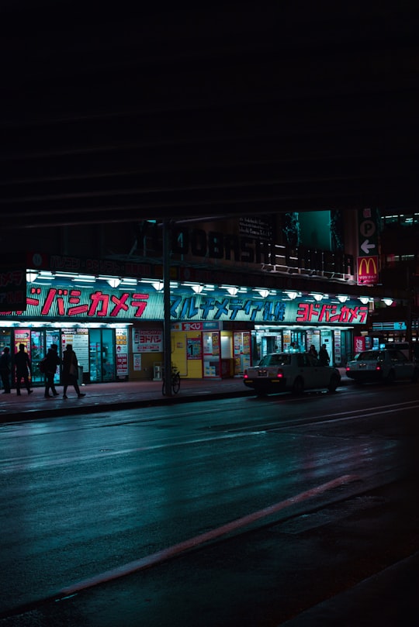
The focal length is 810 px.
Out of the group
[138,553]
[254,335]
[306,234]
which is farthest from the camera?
[306,234]

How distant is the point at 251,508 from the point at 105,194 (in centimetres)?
1400

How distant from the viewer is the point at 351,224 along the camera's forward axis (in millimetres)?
58438

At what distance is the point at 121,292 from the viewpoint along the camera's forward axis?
3556 cm

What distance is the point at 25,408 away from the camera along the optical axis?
24344 mm

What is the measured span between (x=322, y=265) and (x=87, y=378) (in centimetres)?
2065

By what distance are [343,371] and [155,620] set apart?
4404 cm

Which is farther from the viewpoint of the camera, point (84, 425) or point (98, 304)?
point (98, 304)

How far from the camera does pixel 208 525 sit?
8422 mm

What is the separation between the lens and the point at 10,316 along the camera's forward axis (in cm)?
3108

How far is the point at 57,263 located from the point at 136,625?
24900 millimetres

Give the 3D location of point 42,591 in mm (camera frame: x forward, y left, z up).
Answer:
(6242, 1288, -2146)

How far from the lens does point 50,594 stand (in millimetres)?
6176

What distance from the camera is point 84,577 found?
662 cm

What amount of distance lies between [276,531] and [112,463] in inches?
215

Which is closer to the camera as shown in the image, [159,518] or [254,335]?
[159,518]

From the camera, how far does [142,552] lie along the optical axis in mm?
7348

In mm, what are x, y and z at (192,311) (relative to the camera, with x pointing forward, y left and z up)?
(40031, 863, 115)

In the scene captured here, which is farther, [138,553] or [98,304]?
[98,304]

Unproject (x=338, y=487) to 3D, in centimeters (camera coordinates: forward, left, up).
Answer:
(1043, -166, -224)

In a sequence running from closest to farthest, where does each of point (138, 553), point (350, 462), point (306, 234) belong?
point (138, 553)
point (350, 462)
point (306, 234)

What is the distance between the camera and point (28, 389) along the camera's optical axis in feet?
98.9

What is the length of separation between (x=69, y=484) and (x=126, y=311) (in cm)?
2545
